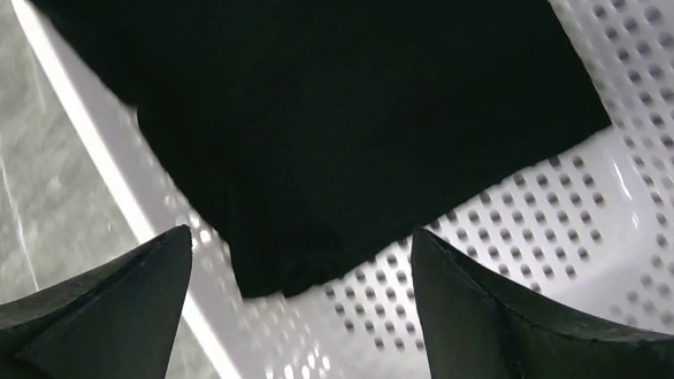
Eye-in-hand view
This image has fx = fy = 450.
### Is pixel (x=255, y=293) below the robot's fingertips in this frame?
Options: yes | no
yes

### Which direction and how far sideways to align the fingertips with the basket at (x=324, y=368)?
Right by 1.1 cm.

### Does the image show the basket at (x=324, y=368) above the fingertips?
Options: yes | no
no

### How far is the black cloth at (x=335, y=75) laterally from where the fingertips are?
Right by 1.5 cm.

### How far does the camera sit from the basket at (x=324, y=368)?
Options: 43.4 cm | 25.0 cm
25.0 cm

